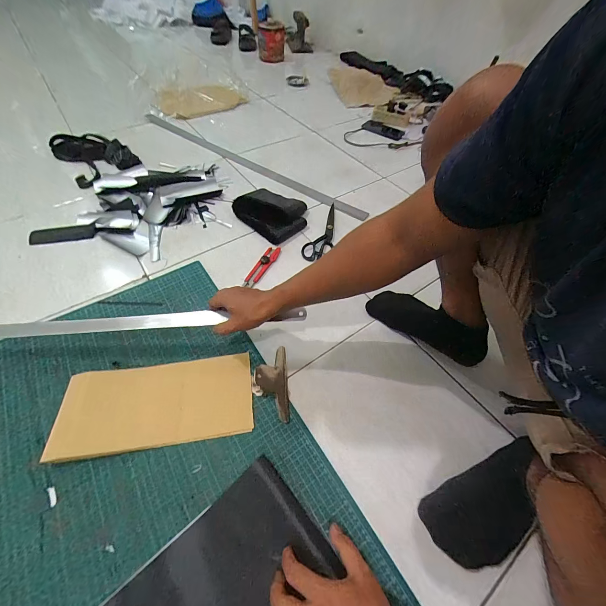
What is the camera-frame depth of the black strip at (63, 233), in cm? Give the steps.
Edges: (28, 238), (97, 231)
Real size across the view ≈ 17.6 cm
Size in the image = √((97 - 28)² + (238 - 231)²) = 69 px
Focal length ≈ 280 px
Depth = focal length × real size / size in the image = 280 × 17.6 / 69 = 71.4 cm
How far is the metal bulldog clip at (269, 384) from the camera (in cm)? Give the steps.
Edges: (280, 346), (285, 423)
Real size across the view ≈ 14.1 cm
Size in the image = √((285 - 280)² + (423 - 346)²) = 77 px
Depth = focal length × real size / size in the image = 280 × 14.1 / 77 = 51.3 cm
